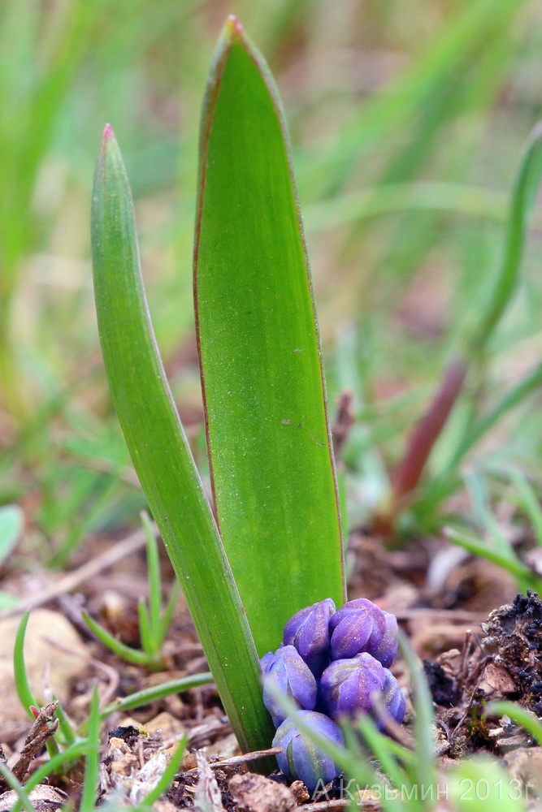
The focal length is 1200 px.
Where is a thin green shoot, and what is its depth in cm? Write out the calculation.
Position in the image: (146, 615)
Opposite edges: (135, 664), (146, 513)
Apparent span = √((146 − 135)² + (664 − 513)²) = 151 px
True span ≈ 2.0 cm
Depth = focal length × true span / apparent span = 1200 × 2.0 / 151 = 15.9 cm
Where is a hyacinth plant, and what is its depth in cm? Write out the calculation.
Position in the image: (240, 387)
Opposite edges: (228, 23), (262, 768)
Apparent span = √((262 − 228)² + (768 − 23)²) = 746 px
True span ≈ 7.9 cm
Depth = focal length × true span / apparent span = 1200 × 7.9 / 746 = 12.7 cm
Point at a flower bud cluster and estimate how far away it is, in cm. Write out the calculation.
Position in the image: (329, 679)
Opposite edges: (287, 775), (365, 599)
Apparent span = √((365 − 287)² + (775 − 599)²) = 193 px
True span ≈ 2.0 cm
Depth = focal length × true span / apparent span = 1200 × 2.0 / 193 = 12.4 cm
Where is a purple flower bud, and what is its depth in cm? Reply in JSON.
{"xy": [287, 681], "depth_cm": 12.5}
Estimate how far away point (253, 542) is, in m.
0.134
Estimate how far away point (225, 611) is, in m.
0.126
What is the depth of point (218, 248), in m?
0.125
